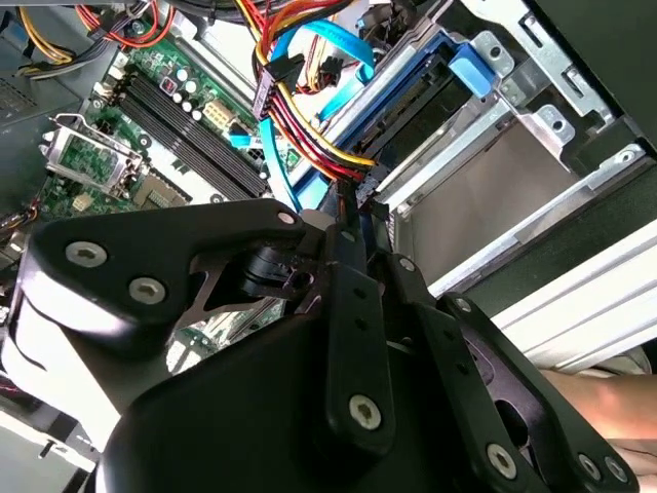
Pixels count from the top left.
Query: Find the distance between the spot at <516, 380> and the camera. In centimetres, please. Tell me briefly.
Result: The spot at <516, 380> lies at roughly 9.9 centimetres from the camera.
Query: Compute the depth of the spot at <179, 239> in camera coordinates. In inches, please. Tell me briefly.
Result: From the lens, the spot at <179, 239> is about 3.3 inches away.
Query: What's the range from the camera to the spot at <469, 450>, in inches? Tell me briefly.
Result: From the viewpoint of this photo, the spot at <469, 450> is 2.6 inches away.
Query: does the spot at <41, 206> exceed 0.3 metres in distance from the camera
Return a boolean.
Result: true
